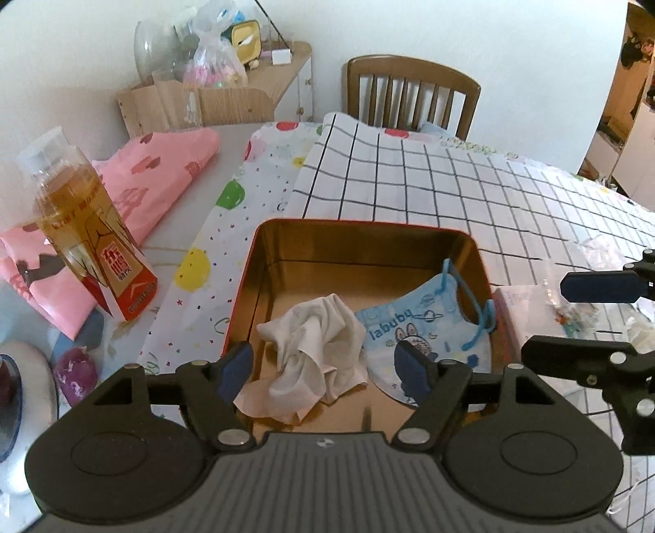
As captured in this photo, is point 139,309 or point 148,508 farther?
point 139,309

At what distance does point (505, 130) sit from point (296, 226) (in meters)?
1.198

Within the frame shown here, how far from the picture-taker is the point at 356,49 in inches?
33.72

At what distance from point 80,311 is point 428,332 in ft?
1.127

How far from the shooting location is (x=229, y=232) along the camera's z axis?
326mm

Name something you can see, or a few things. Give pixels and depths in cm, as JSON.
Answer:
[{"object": "pink cloth", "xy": [156, 172], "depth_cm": 37.8}, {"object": "tea bottle", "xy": [86, 230], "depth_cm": 17.8}, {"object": "crumpled white cloth", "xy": [315, 349], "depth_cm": 19.0}, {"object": "red tin", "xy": [246, 287], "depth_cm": 21.2}]

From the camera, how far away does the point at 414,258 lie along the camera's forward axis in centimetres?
26.9

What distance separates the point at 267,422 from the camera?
0.196m

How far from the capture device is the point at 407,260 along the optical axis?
0.901 feet

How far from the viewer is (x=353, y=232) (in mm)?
251

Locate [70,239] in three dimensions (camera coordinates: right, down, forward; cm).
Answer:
(-19.0, -2.6, 17.1)

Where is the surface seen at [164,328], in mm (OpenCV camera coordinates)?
(-144, 50, 249)

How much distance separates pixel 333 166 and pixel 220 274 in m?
0.207

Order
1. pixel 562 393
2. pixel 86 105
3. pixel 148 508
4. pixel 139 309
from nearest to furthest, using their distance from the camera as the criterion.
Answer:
pixel 148 508 < pixel 562 393 < pixel 139 309 < pixel 86 105

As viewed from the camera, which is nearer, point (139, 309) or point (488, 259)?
point (139, 309)

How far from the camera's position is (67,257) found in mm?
178

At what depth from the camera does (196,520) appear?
34 mm

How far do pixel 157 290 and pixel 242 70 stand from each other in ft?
1.817
